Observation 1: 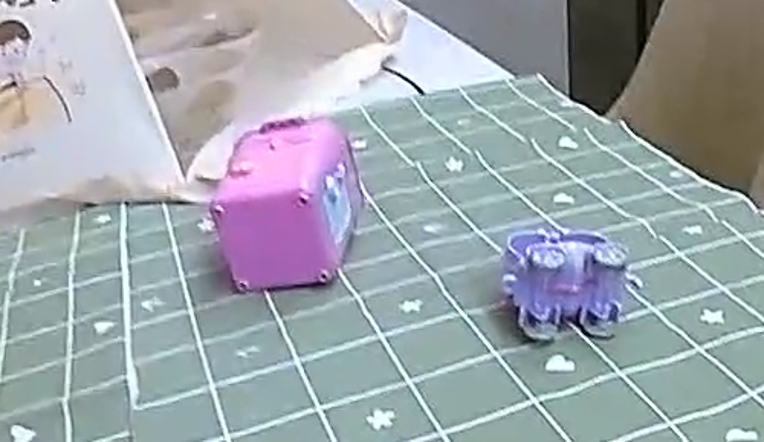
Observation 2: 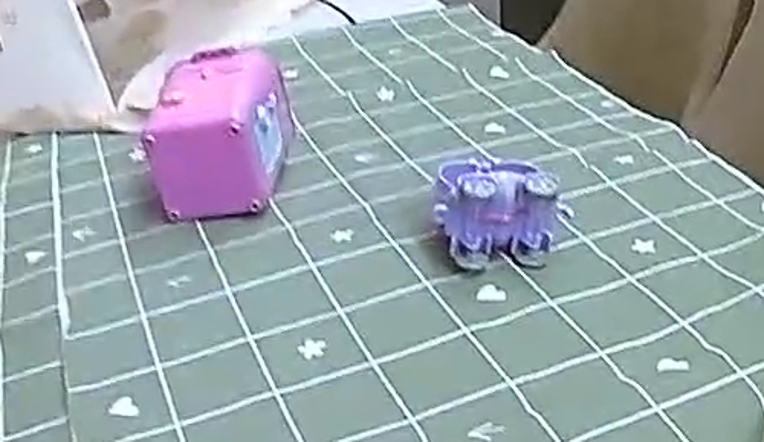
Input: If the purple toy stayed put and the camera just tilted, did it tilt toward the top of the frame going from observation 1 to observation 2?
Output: no
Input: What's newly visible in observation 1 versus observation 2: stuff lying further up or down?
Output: up
